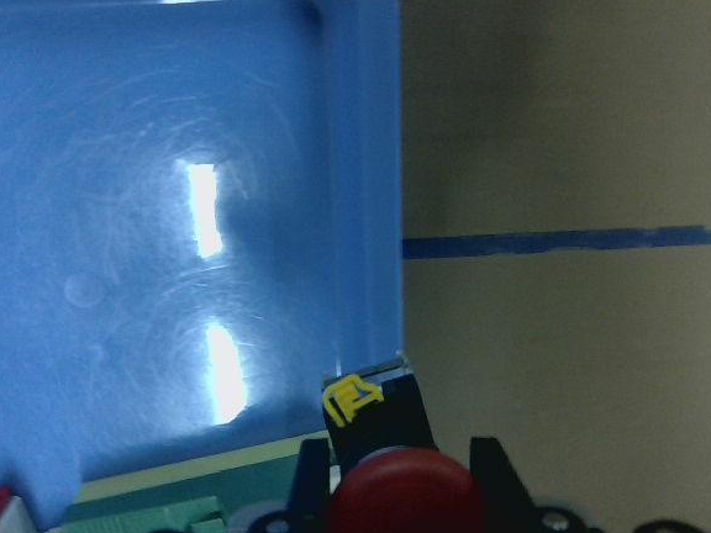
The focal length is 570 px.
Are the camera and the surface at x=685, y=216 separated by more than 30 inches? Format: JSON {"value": false}
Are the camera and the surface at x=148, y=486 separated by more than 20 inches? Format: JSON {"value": false}
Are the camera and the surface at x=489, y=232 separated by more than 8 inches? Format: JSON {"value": true}
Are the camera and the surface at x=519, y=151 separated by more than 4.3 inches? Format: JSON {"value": true}
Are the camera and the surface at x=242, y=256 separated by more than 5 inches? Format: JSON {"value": true}
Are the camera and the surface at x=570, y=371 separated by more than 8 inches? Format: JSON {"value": true}
